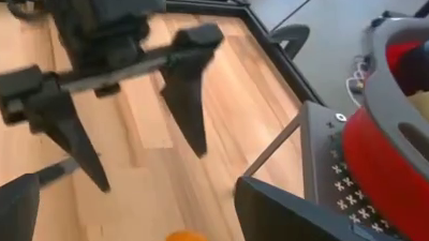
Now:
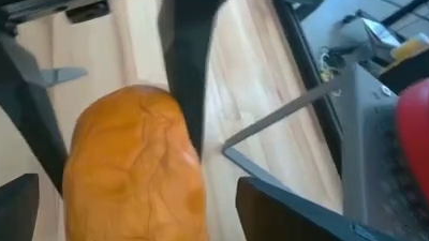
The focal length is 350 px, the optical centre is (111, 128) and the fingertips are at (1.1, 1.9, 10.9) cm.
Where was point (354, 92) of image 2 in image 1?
[308, 126]
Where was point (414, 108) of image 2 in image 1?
[352, 133]
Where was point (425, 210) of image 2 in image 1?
[372, 205]
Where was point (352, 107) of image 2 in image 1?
[307, 140]
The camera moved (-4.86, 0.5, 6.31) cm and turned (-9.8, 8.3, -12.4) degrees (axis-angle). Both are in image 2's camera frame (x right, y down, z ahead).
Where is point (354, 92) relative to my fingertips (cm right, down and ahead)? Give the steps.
Match in image 1: (308, 126)
Lens distortion: small
With the camera's turn undone = (308, 126) rotated by (9.8, -8.3, 12.4) degrees = (249, 103)
Shift in x = 249 - 354 = -105 px
Pixels from centre = 249 - 111 = 138 px
Depth = (focal length * move right - pixels from centre * move ahead) / shift = (350 * (-4.86) - 138 * 6.31) / (-105) = (-1701 - 870.78) / (-105) = -2571.78 / (-105) = 24.5 cm
Right of the camera ≈ 17.2 cm
Down from the camera ≈ -2.6 cm
From the fingertips = (right, down, depth) - fingertips = (17.2, -2.6, 24.5) - (1.1, 1.9, 10.9) = (16.1, -4.5, 13.6) cm
Is that point where the fingertips would close? no
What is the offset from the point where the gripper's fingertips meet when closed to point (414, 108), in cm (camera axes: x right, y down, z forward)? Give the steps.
Match in image 1: (352, 133)
Lens distortion: small
With the camera's turn undone = (352, 133) rotated by (9.8, -8.3, 12.4) degrees = (284, 118)
Shift in x = 284 - 414 = -130 px
Pixels from centre = 284 - 111 = 173 px
Depth = (focal length * move right - pixels from centre * move ahead) / shift = (350 * (-4.86) - 173 * 6.31) / (-130) = (-1701 - 1091.63) / (-130) = -2792.63 / (-130) = 21.5 cm
Right of the camera ≈ 18.9 cm
Down from the camera ≈ -1.3 cm
From the fingertips = (right, down, depth) - fingertips = (18.9, -1.3, 21.5) - (1.1, 1.9, 10.9) = (17.8, -3.2, 10.6) cm
Is that point where the fingertips would close? no
